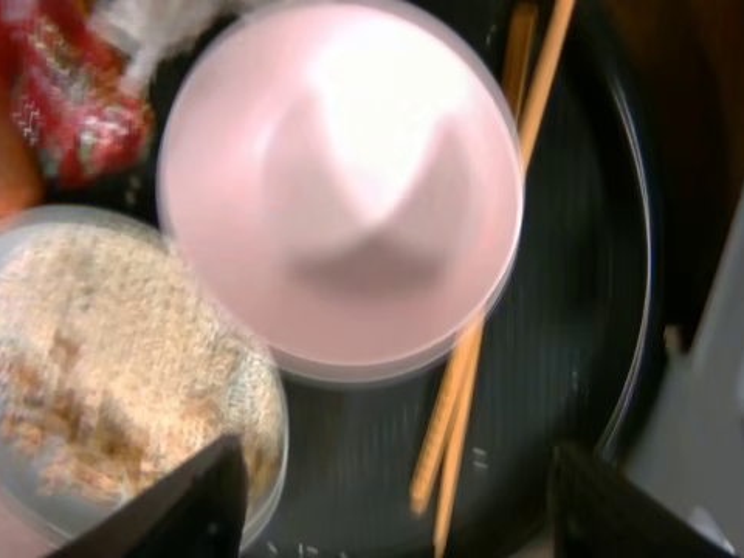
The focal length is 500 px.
Query: Along the direction of approach, how far does the bowl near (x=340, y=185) lie ahead of the tips?
Result: Ignoring sideways offset, the bowl is ahead of the fingertips along the gripper's pointing direction by 137mm.
Query: how much left or right till im lined up with the bowl
Result: The lateral move that lines the hand up with the bowl is 21mm left.
